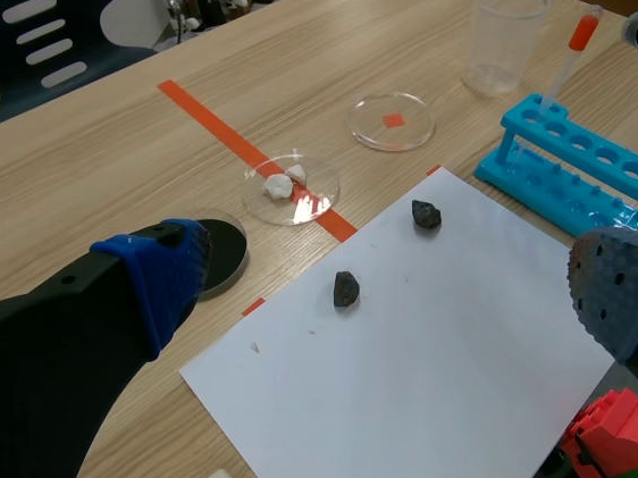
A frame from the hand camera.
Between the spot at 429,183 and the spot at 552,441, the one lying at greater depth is the spot at 429,183.
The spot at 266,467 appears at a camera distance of 11.0 in.
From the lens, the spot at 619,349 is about 3.5 in away.
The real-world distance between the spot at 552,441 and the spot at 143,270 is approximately 11.5 in.
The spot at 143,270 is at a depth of 3.5 in.
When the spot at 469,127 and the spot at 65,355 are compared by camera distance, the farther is the spot at 469,127.
